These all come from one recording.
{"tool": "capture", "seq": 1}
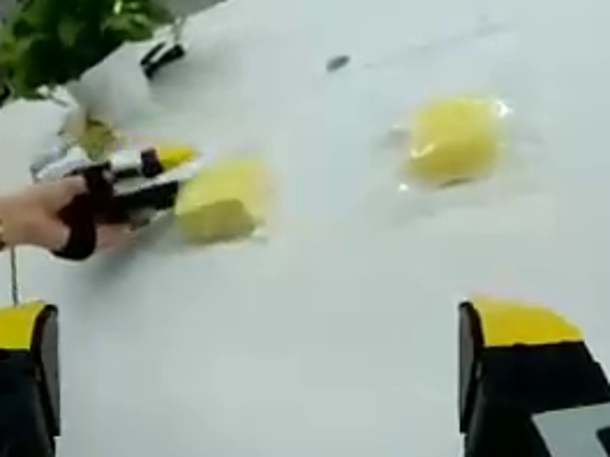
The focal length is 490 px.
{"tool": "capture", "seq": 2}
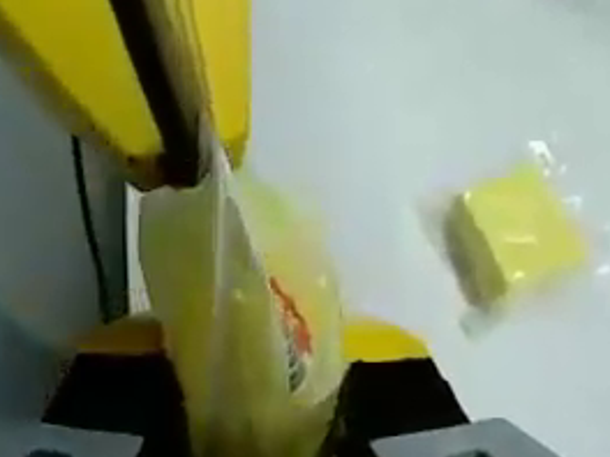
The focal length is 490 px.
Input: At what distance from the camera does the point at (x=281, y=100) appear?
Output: Around 450 mm.
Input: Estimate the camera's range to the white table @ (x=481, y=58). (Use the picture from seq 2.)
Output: It's 457 mm away.
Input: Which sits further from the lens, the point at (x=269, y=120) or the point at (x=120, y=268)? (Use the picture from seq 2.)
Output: The point at (x=269, y=120).
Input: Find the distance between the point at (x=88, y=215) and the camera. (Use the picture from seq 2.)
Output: It's roughly 398 mm from the lens.
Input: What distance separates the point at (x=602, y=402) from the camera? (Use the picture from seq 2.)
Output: 292 mm or so.
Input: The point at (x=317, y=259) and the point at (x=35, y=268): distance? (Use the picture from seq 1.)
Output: It's about 433 mm.
